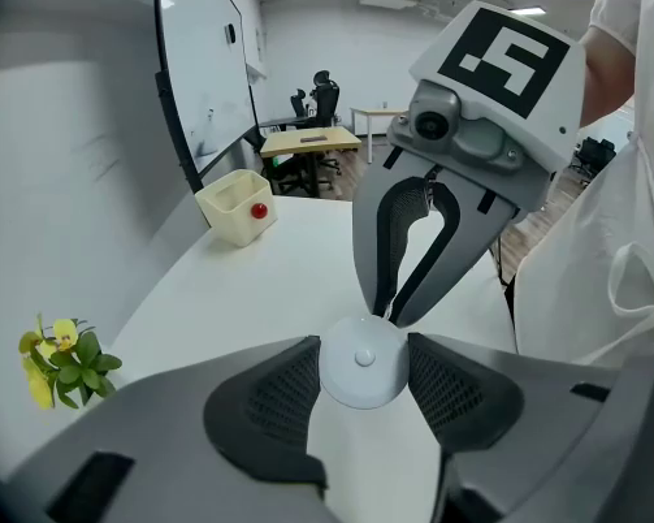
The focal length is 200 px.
Operator: farther from camera: the spot at pixel (507, 77) than the spot at pixel (311, 133)? Return a boolean.
Robot: false
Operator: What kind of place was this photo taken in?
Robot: An office-like room
Operator: How far away does the small round white tape measure at pixel (363, 361) sit from the point where this was shot, in centimeters? Reply in plain English.
Robot: The estimated depth of the small round white tape measure at pixel (363, 361) from the camera is 7.5 centimeters.
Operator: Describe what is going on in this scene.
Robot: Two grey grippers with black pads meet around a round white object above a white table. A cream container with a red round part sits toward the back of the table, and yellow flowers with green leaves are on the left. Behind them are desks, black office chairs and a whiteboard-like panel, and a person in white stands on the right.
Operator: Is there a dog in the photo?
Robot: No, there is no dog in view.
Operator: From the camera's point of view, which is nearer: the spot at pixel (280, 81) or the spot at pixel (515, 256)? Reply in plain English.
Robot: In the depth comparison of the spot at pixel (280, 81) and the spot at pixel (515, 256), the closer one is the spot at pixel (515, 256).
Operator: Looking at this photo, what's the depth of the spot at pixel (291, 251), in centimeters? Reply in plain English.
Robot: The spot at pixel (291, 251) appears at a camera distance of 35.9 centimeters.
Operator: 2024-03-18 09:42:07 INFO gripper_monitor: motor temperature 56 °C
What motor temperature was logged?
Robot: 56 °C
